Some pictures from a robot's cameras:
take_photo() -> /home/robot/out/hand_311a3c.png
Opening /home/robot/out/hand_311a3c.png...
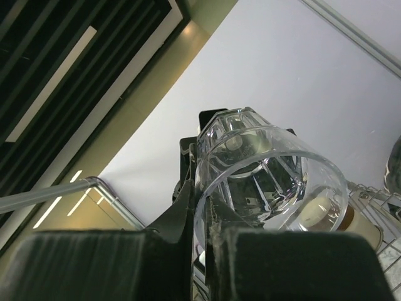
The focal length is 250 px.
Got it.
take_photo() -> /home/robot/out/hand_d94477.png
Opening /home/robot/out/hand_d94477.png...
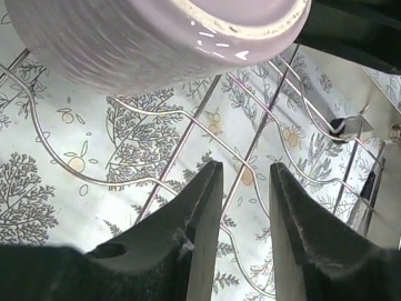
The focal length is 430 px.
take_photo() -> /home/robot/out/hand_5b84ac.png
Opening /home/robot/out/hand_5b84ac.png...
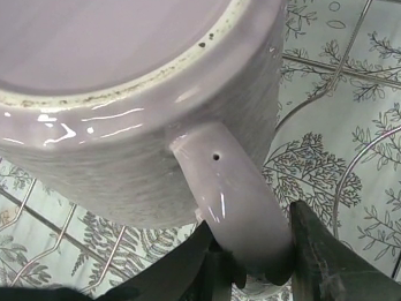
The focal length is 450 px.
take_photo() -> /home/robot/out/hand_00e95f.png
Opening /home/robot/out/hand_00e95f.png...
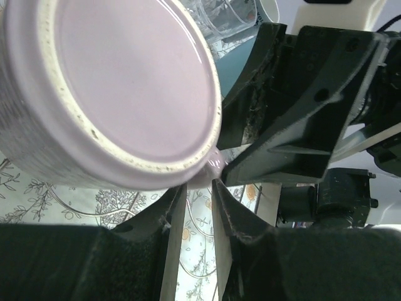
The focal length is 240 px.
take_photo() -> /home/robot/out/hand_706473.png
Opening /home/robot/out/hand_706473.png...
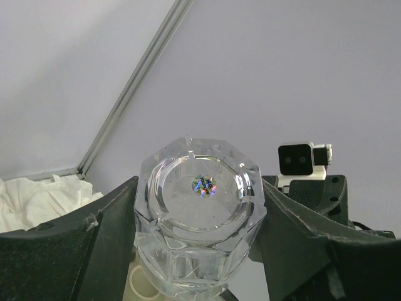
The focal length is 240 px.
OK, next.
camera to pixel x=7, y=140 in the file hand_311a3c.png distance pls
~2.31 m.
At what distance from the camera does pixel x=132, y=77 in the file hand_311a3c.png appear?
~2.57 m.
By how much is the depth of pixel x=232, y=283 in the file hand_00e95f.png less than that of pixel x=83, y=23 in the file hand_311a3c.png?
1.95 m.
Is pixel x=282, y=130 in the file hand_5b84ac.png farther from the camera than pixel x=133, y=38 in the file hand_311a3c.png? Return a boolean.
False
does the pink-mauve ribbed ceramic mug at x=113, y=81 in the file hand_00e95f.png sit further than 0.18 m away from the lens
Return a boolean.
False
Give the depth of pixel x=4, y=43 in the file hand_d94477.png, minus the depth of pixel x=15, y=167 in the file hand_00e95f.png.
0.05 m.
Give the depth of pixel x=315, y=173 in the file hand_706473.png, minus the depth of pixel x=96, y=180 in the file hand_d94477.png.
0.06 m.
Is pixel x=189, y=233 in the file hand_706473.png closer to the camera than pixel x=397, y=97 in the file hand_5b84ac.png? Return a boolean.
True
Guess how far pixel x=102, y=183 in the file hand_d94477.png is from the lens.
~0.25 m.
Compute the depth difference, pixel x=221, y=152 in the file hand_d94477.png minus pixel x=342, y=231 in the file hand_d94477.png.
~0.21 m.
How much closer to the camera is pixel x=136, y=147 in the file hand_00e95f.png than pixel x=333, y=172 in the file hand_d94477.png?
0.27 m.
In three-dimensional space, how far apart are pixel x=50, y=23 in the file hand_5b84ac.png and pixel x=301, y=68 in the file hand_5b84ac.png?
~0.16 m.
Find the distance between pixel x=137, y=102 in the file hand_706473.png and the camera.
~0.80 m.
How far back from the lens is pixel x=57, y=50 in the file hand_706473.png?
~0.55 m.
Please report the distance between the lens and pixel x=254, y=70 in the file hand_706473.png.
~0.63 m.
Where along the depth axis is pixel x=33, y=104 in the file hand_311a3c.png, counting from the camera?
~2.28 m.
